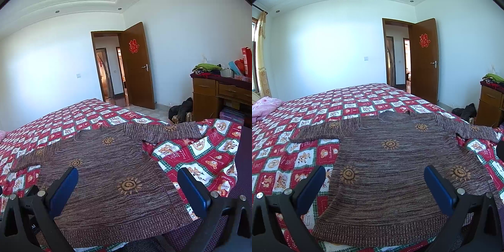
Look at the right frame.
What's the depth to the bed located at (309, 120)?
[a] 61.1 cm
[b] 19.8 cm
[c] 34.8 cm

a

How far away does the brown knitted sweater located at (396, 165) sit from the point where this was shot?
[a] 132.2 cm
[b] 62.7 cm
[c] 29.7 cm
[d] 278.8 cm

c

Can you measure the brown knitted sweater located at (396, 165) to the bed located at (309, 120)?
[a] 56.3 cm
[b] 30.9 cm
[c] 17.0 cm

a

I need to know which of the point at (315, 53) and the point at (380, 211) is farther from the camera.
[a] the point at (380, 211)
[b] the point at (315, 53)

b

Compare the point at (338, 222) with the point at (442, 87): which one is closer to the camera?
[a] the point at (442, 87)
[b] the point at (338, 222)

b

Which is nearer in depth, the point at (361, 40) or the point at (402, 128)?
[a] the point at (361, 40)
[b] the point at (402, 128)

b

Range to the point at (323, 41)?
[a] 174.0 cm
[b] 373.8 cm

a

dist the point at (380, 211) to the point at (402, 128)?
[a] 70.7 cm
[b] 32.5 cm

b

